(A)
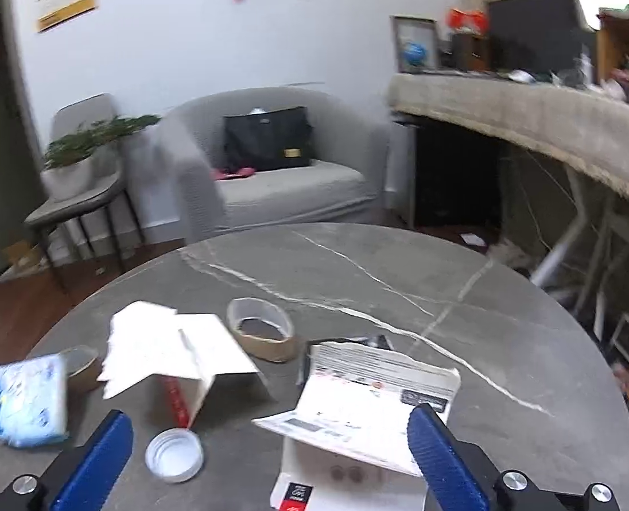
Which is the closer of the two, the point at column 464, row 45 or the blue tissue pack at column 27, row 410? the blue tissue pack at column 27, row 410
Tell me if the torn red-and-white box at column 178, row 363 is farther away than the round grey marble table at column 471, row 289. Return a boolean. false
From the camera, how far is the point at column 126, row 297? ~30.7 cm
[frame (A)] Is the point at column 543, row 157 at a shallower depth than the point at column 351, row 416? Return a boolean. false
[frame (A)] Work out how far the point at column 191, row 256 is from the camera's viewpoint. ~37.0 cm
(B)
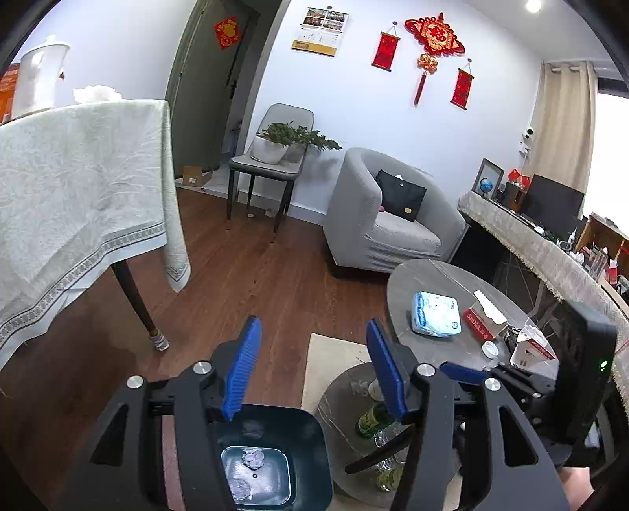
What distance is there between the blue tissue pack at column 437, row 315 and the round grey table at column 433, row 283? ~14.7 cm
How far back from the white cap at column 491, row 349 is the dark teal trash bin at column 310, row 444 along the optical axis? ~10.5 cm
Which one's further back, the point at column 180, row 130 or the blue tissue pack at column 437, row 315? the point at column 180, row 130
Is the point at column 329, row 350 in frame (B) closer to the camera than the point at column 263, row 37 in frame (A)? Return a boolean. true
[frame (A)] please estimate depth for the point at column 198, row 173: ~87.7 cm
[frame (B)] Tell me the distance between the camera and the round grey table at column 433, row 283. ~42.2 cm
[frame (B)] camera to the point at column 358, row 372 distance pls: ~66.1 cm
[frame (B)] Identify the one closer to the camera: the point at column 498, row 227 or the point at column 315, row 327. the point at column 315, row 327
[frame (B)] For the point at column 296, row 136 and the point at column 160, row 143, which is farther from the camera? the point at column 296, row 136
